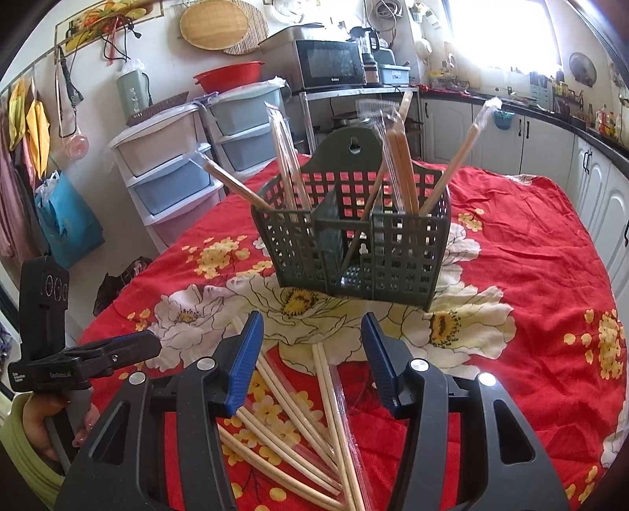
1. I'd like to know the distance between the spot at pixel [213, 227] and the spot at pixel [447, 96]. Give it in meters. A rough figure will do.
1.84 meters
2. Between the spot at pixel [384, 72] and the spot at pixel [342, 85], what's the distance, in meters? A rough figure will do.
0.53 meters
3. I'm checking: the spot at pixel [213, 227] further than 0.8 meters from the camera? True or false?
False
4. From where the camera sits, does the spot at pixel [338, 189] lie nearer than the spot at pixel [384, 72]? True or false?
True
